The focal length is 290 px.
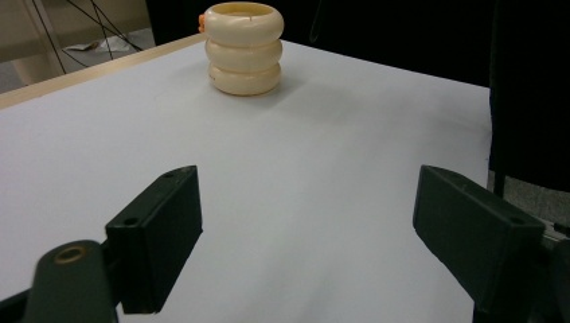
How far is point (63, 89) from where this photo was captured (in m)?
0.428

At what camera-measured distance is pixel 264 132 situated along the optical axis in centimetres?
33.7

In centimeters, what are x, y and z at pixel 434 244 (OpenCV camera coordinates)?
(4.7, 2.6, 9.2)

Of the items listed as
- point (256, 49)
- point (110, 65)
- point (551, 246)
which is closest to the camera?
point (551, 246)

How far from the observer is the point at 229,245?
21.8cm

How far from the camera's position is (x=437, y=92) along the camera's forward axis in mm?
444

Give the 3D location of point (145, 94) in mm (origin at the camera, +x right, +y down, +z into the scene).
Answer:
(-187, -90, 391)

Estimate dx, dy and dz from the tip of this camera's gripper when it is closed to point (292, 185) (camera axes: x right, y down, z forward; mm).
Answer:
(-3, 14, 159)

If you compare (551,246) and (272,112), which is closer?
(551,246)

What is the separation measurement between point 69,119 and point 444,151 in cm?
43.0

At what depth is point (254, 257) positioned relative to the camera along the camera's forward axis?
0.696 feet

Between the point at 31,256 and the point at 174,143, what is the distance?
0.150m

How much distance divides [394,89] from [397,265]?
0.308m

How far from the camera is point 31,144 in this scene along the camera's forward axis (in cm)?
29.5

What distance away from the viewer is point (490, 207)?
0.072 metres

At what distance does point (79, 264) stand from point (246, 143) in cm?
26.2

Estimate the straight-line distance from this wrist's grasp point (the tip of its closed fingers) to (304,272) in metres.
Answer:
0.115

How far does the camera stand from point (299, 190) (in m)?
0.267

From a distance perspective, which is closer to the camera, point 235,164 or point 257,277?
point 257,277

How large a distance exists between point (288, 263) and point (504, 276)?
0.516 feet

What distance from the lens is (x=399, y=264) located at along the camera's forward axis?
0.214m

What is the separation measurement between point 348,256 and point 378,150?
14.6cm

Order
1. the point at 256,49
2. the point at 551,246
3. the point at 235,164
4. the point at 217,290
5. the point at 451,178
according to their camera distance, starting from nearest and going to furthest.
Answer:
the point at 551,246
the point at 451,178
the point at 217,290
the point at 235,164
the point at 256,49

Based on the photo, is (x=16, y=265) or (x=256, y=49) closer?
(x=16, y=265)

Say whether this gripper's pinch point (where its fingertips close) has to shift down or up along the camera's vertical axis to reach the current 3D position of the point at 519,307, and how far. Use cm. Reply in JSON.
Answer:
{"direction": "down", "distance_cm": 2.7}

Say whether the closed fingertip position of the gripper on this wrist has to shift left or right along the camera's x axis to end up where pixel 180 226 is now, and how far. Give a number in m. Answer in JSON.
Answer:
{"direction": "left", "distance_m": 0.040}

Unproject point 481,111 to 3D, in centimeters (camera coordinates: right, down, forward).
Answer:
(27.3, -7.0, 40.2)
